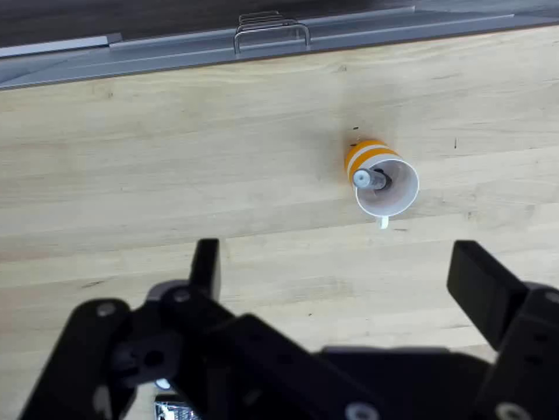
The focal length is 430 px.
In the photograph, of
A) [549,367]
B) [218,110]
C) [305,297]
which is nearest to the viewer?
[549,367]

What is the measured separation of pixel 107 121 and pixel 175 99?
9.0 cm

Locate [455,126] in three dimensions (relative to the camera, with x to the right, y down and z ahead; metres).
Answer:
(0.222, -0.106, 0.555)

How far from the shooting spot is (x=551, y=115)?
55.8 centimetres

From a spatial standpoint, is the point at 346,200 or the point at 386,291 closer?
the point at 346,200

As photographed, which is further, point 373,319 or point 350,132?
point 373,319

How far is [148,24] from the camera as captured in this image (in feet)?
4.317

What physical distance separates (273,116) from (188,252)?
9.07 inches

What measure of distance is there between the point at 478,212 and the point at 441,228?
0.053 m

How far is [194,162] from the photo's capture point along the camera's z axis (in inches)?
21.73

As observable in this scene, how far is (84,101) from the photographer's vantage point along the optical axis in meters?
0.508

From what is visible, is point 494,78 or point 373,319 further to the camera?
point 373,319

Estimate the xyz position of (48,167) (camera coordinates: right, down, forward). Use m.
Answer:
(-0.301, -0.056, 0.540)

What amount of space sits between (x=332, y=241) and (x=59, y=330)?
0.449 m

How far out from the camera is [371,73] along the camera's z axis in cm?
51.8

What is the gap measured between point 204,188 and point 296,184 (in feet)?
0.405

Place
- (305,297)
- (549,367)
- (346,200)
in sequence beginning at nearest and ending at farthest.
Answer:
(549,367) → (346,200) → (305,297)

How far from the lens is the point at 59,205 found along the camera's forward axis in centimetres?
56.5

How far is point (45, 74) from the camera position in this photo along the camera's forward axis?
1.689ft

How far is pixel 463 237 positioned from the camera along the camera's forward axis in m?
0.631

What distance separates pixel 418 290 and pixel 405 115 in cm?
27.8

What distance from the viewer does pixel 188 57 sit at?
1.732 ft

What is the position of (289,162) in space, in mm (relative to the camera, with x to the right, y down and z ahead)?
(12, -62, 561)
